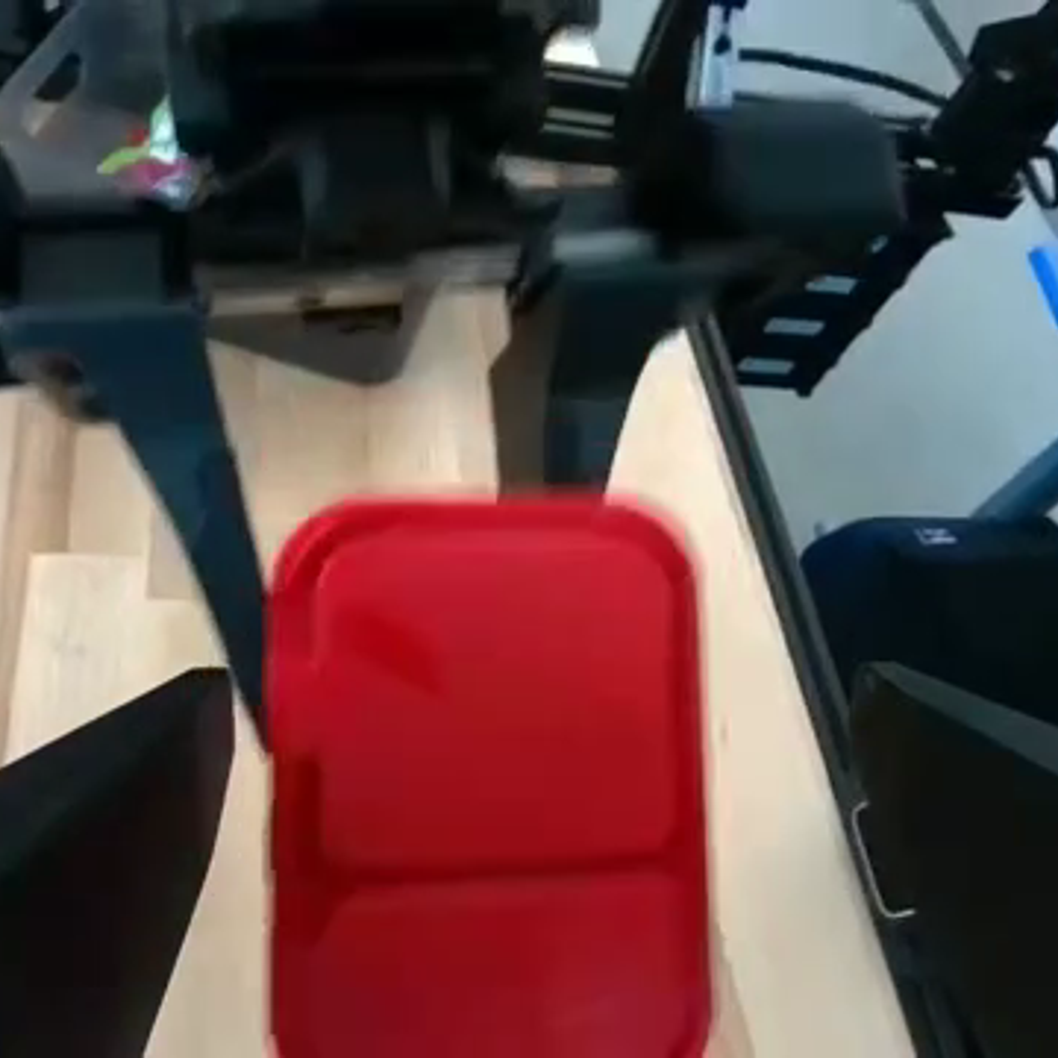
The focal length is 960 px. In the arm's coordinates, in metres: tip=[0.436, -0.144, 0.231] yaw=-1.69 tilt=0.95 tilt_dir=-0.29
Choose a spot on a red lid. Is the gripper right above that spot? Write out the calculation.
Red lid: pixel (489, 706)
Where the gripper would land: (546, 703)
Offset right in the picture ≈ -0.009 m
Offset up in the picture ≈ -0.005 m
Picture right, in the arm's axes = (cos(yaw), sin(yaw)) = (cos(-1.69), sin(-1.69)) = (-0.119, -0.993)
Picture up, in the arm's axes = (-sin(yaw), cos(yaw)) = (0.993, -0.119)
Move = offset right × picture right + offset up × picture up = -0.009 × (-0.119, -0.993) + (-0.005) × (0.993, -0.119) = (-0.004, 0.010) m
Target = tip + move = (0.436, -0.144) + (-0.004, 0.010) = (0.432, -0.134) m
Distance to move = √((-0.004)² + 0.010²) = 0.011 m
Lined up (within 0.02 m)? 0.011 < 0.02, so yes
